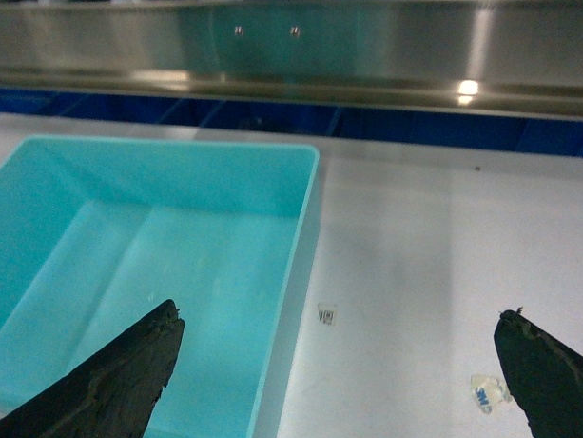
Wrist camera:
Operator: The surface at [13, 279]: how much farther than the small sticker at [326, 315]?
Robot: The distance from the camera to the surface at [13, 279] exceeds that to the small sticker at [326, 315] by 0.052 m.
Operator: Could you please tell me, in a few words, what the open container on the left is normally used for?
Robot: Holding or storing items
Operator: From where this photo was taken, how far away is the surface at [435, 322]?
Robot: The surface at [435, 322] sits 0.332 m from the camera.
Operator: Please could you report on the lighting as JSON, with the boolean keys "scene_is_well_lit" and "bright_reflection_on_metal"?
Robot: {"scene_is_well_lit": true, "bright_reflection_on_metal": true}
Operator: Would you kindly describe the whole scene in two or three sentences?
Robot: An open turquoise bin sits on the left of a pale work surface, with a couple of small scraps or stickers lying to its right. A shiny metal bar runs across the top of the view, with dark blue showing beneath it. Two dark gripper fingers reach in from the lower edges of the picture.
Operator: How far into the scene is the tape scrap at [486, 395], counting from the camera?
Robot: The camera depth at the tape scrap at [486, 395] is 0.291 m.
